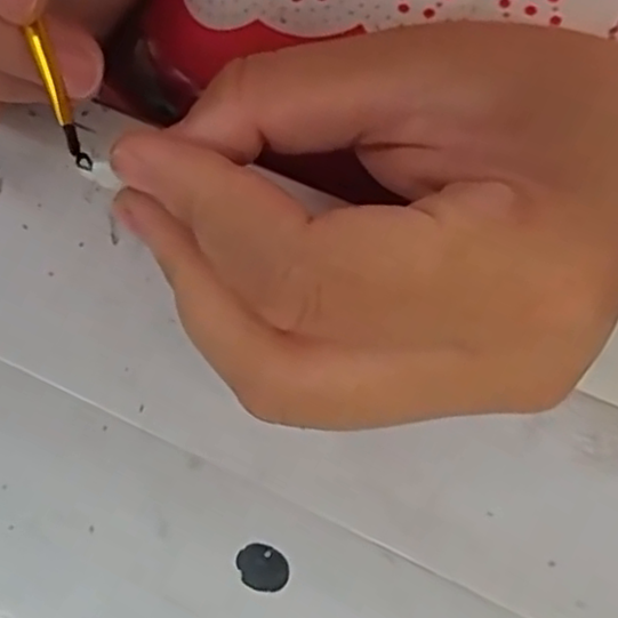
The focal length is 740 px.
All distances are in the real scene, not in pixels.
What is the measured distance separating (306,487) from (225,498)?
0.019 meters

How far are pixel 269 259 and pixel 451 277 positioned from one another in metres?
0.028

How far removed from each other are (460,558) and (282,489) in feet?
0.137

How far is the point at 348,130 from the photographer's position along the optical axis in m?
0.150

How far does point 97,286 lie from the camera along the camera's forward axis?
0.190 m

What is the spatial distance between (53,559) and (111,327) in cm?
5.9

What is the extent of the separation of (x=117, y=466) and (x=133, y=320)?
38 millimetres

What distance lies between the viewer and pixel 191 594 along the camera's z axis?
0.530ft

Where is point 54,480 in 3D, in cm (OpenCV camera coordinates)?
(-6.1, 4.1, 16.9)

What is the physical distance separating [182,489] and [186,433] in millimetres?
13

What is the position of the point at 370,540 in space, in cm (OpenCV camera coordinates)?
(1.3, 5.2, 16.8)

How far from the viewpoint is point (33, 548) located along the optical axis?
16.2cm

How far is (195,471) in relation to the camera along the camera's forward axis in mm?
173

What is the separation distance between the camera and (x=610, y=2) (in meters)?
0.172

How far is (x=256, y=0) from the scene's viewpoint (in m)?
0.176

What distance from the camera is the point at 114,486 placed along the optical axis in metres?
0.170

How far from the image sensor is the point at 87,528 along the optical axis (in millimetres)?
165

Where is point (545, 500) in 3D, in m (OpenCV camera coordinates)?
(0.052, 0.044, 0.176)
